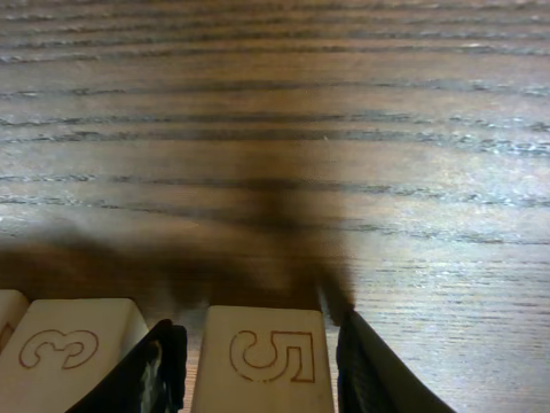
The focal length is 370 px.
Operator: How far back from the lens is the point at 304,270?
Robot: 8.7 centimeters
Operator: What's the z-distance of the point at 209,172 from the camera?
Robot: 7.1 centimeters
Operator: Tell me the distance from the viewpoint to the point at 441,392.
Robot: 12.2 centimeters
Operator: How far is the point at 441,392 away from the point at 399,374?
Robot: 7.0 centimeters
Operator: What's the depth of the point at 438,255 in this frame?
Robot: 8.4 centimeters
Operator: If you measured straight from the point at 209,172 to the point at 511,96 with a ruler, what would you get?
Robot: 5.3 centimeters
